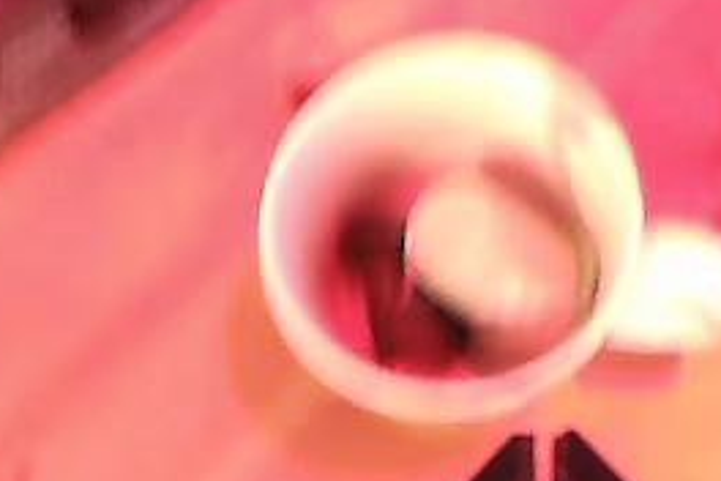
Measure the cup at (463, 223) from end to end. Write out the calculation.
Real size ≈ 8.4 cm
Edge pixels: (262, 292), (635, 166)
Apparent size = √((635 - 262)² + (292 - 166)²) = 394 px
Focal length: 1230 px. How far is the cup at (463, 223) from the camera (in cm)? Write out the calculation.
Distance from the camera = focal length · real size / apparent size = 1230 · 8.4 / 394 = 26.2 cm
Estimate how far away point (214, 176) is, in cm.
35.2
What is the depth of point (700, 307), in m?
0.280
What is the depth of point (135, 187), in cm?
35.1
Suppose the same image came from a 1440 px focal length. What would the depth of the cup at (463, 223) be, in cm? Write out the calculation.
Distance from the camera = focal length · real size / apparent size = 1440 · 8.4 / 394 = 30.7 cm
